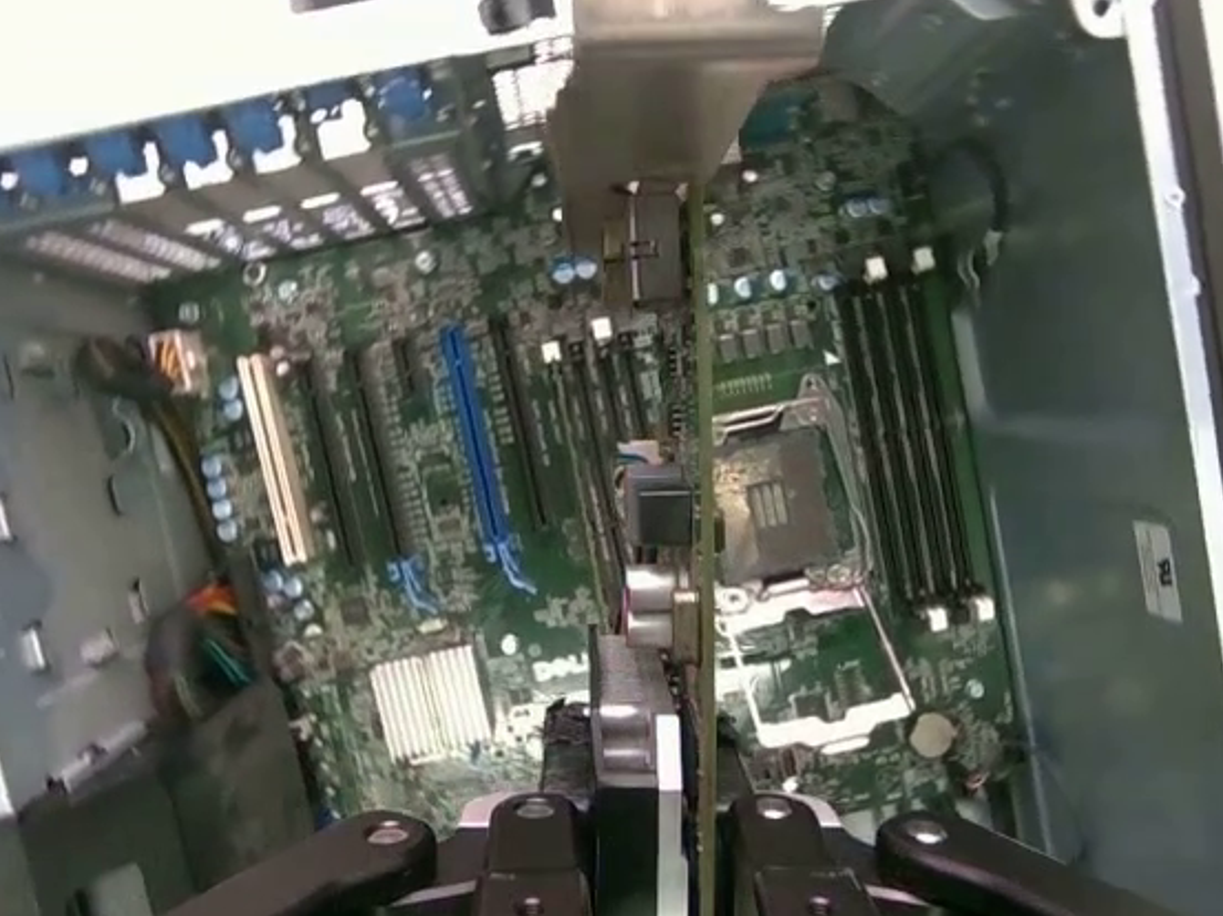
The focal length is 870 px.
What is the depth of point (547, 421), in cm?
36.5
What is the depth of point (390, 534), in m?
0.362
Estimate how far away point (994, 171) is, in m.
0.307
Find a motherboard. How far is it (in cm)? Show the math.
Pixel: (432, 419)
Opposite edges: (271, 608), (964, 417)
Span in the image = √((964 - 271)² + (608 - 417)²) = 719 px
Real span ≈ 30.5 cm
Distance = focal length × real span / span in the image = 870 × 30.5 / 719 = 36.9 cm
